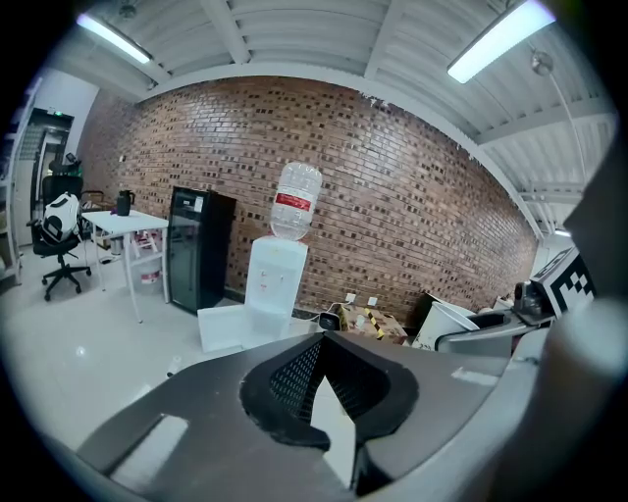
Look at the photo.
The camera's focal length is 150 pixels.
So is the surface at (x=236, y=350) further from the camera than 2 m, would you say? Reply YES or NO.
NO
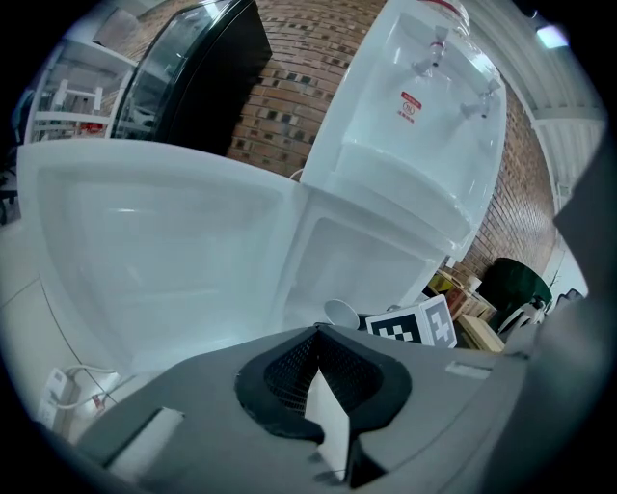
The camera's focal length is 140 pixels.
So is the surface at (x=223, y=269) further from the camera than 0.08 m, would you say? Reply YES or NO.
YES
